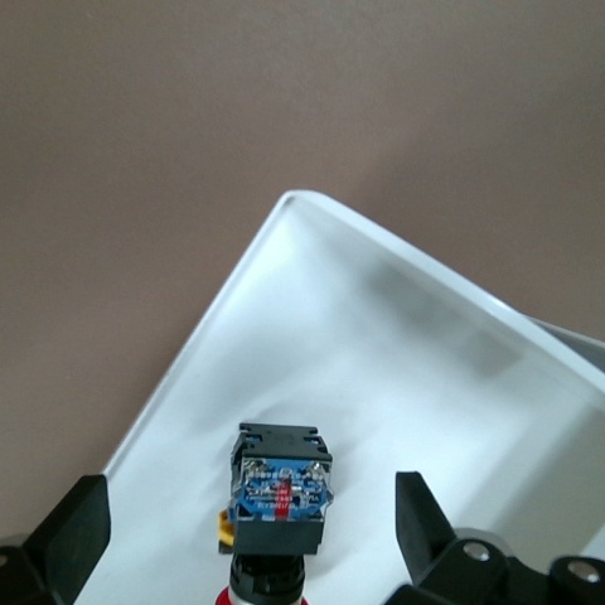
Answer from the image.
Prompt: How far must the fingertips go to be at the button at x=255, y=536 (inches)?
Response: About 0.8 in.

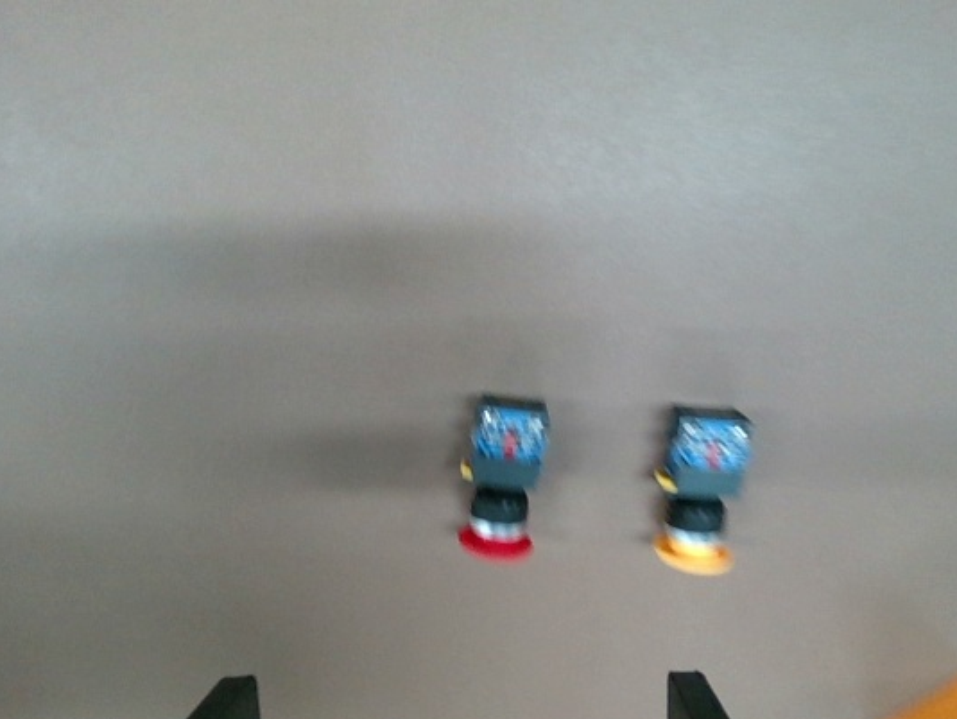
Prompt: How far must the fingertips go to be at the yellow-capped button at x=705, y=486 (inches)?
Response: About 7.7 in.

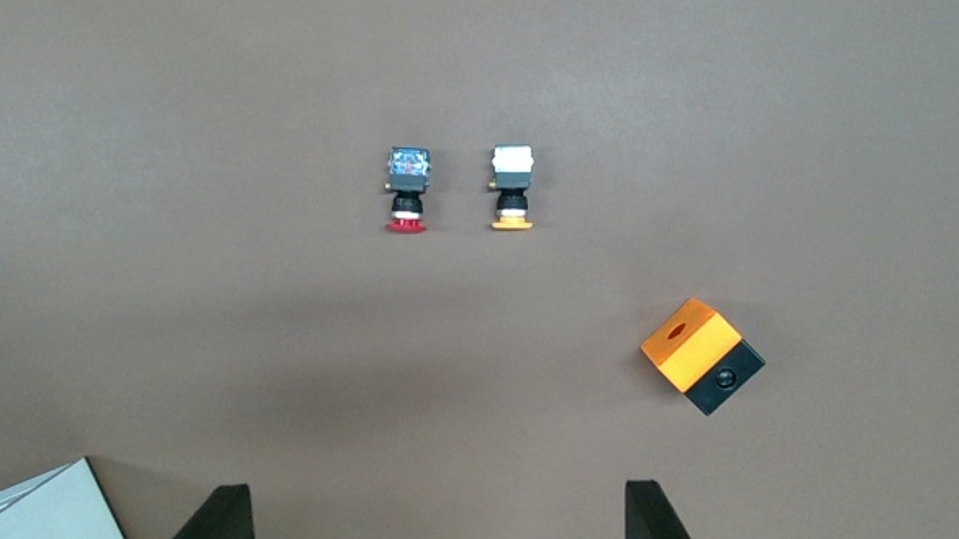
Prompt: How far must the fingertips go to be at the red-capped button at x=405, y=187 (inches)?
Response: About 17.6 in.

